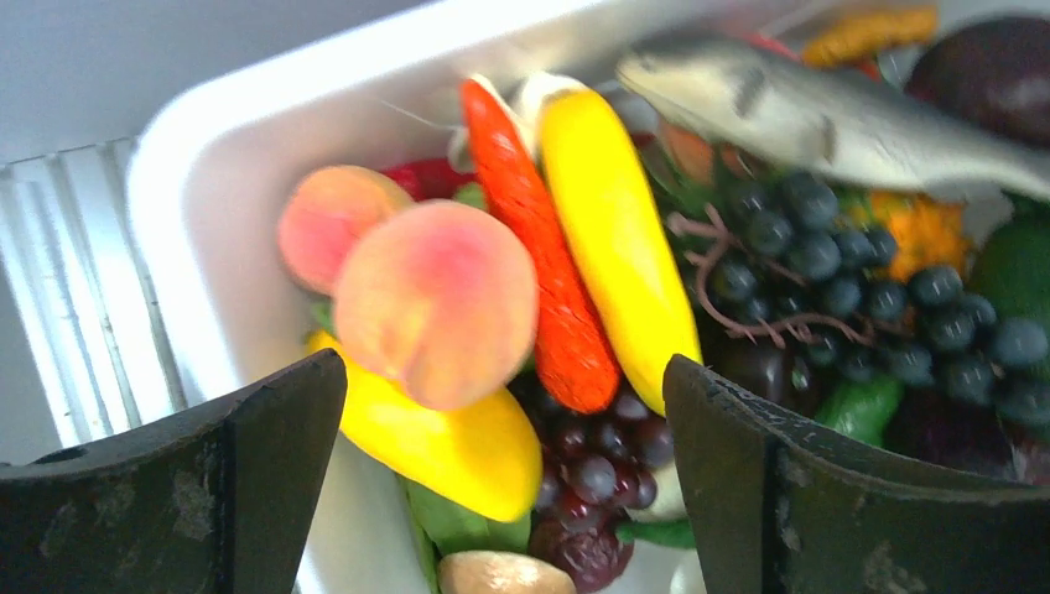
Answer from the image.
Prompt: What's the z-distance of the white tub from the camera?
Response: 0.187 metres

Prompt: What's the z-distance of the food @ [435, 287] from the camera?
Response: 0.173 metres

Prompt: What gripper opening do I need for the food @ [435, 287]?
Response: 0.069 metres

